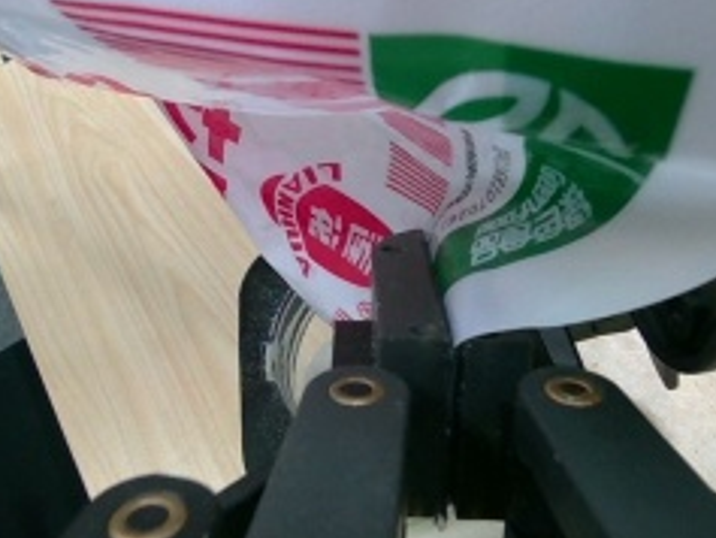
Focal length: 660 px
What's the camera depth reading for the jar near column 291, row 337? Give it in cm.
15.8
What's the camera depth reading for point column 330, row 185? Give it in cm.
11.9
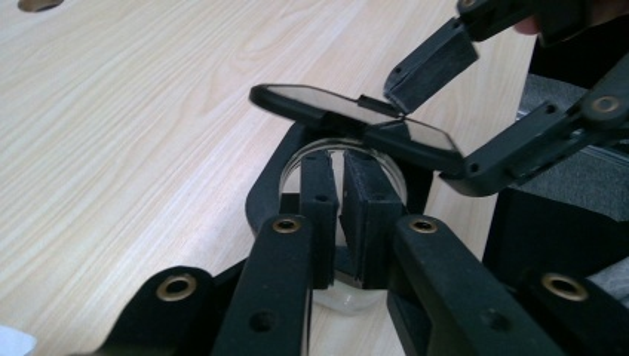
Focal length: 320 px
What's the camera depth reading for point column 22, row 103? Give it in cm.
27.7
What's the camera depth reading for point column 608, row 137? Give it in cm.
10.0
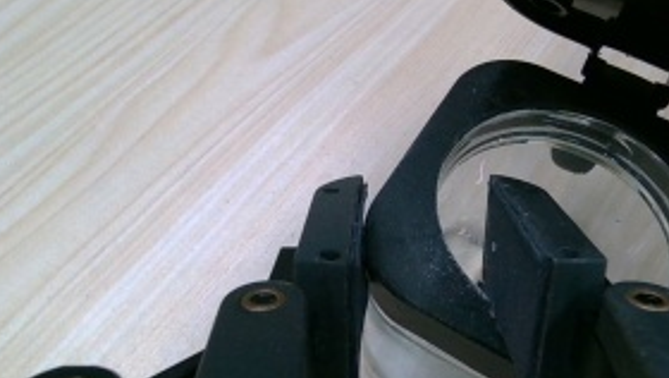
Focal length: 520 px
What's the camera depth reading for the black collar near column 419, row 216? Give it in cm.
10.1
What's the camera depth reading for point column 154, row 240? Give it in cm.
19.6
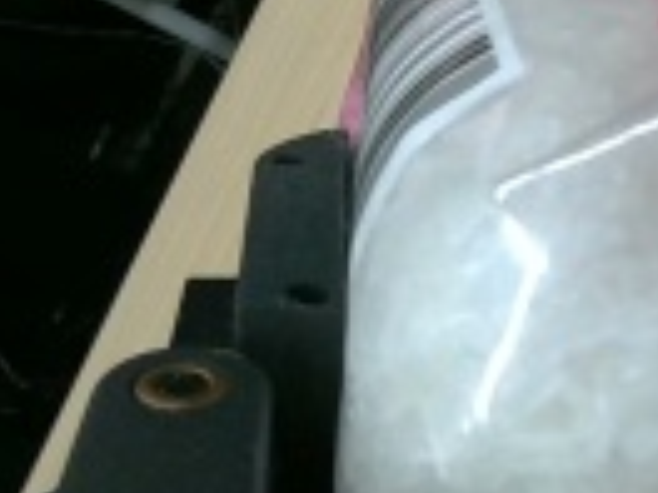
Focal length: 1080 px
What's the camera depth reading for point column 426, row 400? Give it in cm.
7.2
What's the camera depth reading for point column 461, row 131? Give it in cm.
8.0
